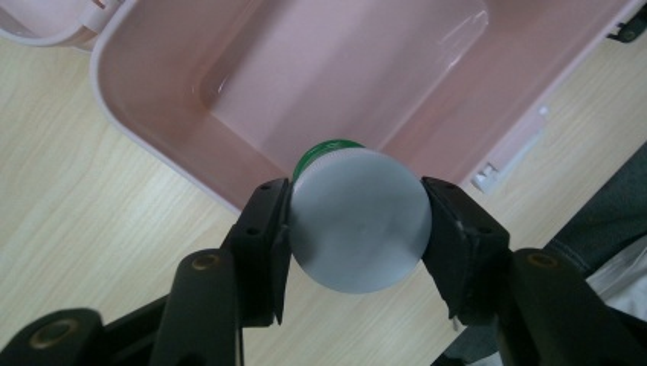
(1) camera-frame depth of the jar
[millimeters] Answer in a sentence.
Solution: From the viewpoint of this photo, the jar is 91 millimetres away.
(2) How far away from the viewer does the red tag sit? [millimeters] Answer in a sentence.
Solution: I can't tell, because I don't see any red tag.
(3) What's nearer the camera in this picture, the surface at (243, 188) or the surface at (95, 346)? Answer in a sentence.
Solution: Of the surface at (95, 346) and the surface at (243, 188), the one nearer the lens is the surface at (95, 346).
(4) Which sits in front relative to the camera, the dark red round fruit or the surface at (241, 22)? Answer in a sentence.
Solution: This photo doesn't show any dark red round fruit.
